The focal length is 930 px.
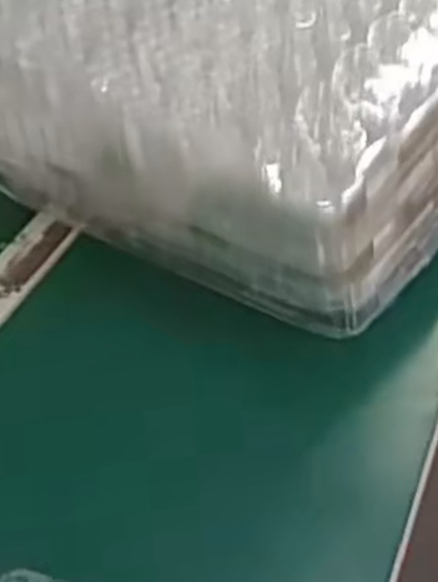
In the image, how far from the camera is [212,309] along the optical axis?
0.641 m

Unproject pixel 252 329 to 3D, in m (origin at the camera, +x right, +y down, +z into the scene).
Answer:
(0.024, 0.026, 0.634)

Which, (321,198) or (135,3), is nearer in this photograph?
(321,198)

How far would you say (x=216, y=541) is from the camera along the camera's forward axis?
617mm

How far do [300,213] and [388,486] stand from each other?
202 millimetres

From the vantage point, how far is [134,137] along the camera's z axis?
59.4 centimetres

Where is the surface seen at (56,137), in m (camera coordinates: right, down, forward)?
(-0.111, -0.106, 0.646)

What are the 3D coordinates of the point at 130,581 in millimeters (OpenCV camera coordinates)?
(-56, 185, 605)

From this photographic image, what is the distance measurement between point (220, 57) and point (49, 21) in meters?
0.123

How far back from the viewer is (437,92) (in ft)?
1.957

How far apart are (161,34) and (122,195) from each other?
4.62 inches

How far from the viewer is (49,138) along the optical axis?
2.138ft

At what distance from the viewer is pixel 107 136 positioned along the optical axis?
61.5cm

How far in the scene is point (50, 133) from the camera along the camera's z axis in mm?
646

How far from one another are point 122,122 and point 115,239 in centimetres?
12.9

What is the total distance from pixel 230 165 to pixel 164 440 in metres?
0.189

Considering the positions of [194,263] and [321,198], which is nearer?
[321,198]

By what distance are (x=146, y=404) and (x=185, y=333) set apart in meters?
0.054

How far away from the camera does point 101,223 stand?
710 millimetres

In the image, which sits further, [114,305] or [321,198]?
[114,305]

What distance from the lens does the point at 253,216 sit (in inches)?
22.56
